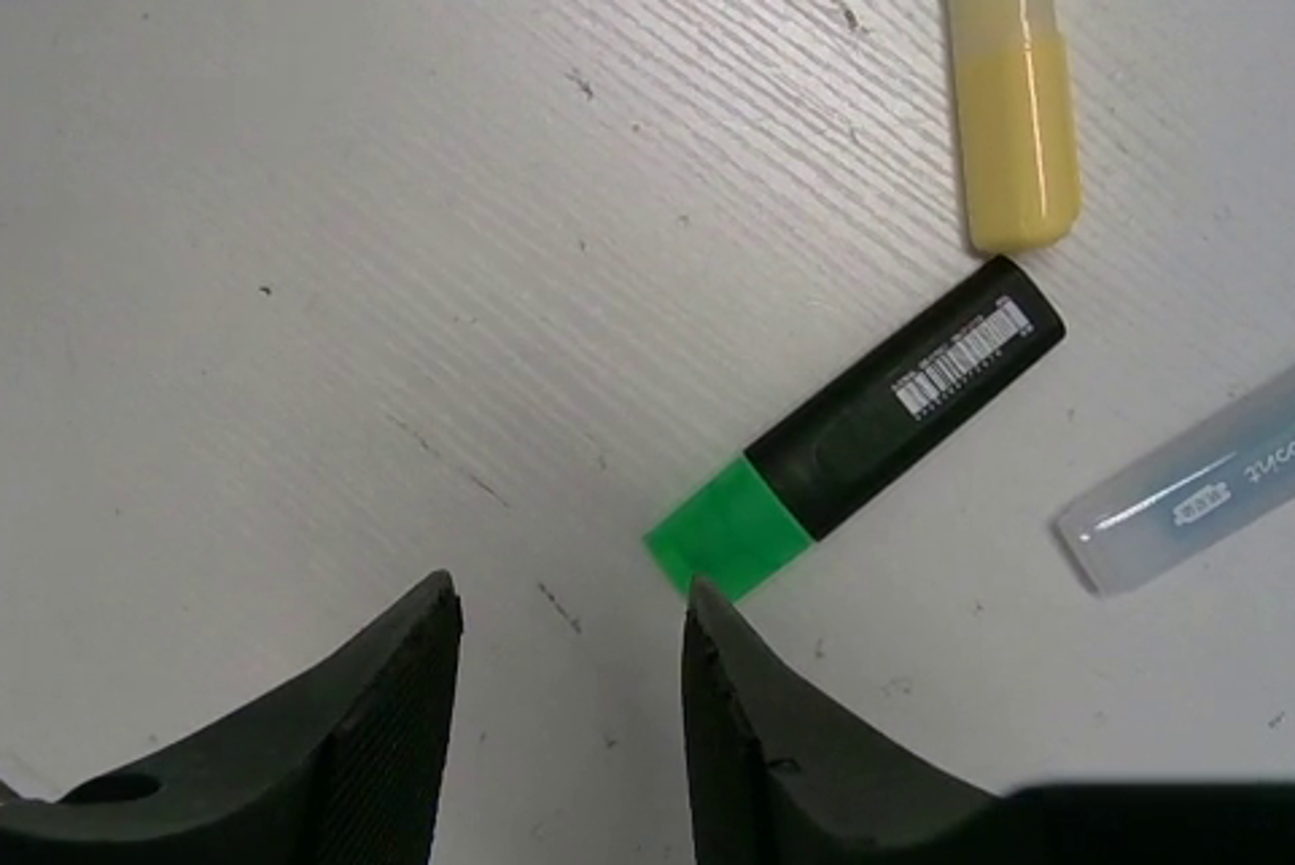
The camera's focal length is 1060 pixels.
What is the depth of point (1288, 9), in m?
0.22
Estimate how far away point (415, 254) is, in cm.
25.6
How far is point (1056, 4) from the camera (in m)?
0.23
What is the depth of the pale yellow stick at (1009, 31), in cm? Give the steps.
True size ≈ 2.2 cm
Opposite edges: (949, 37), (1059, 27)
Size in the image = √((1059 - 949)² + (37 - 27)²) = 110 px
Depth = focal length × true size / size in the image = 1060 × 2.2 / 110 = 21.2 cm
